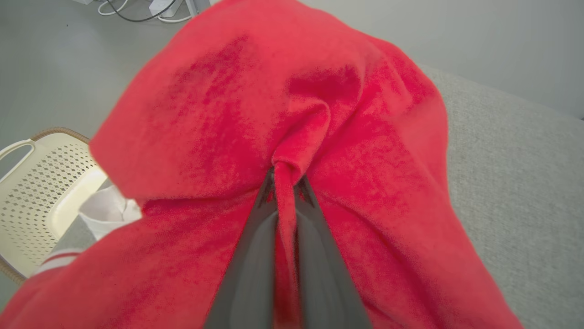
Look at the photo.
### Where along the depth axis is the surface at (506, 135), counting from the camera?
A) 87 millimeters
B) 185 millimeters
B

### How far is the surface at (87, 166) from me, looking through this camera?
A) 346 millimeters
B) 529 millimeters
B

### The surface at (493, 245) closer than the surface at (459, 66)?
A) Yes
B) No
A

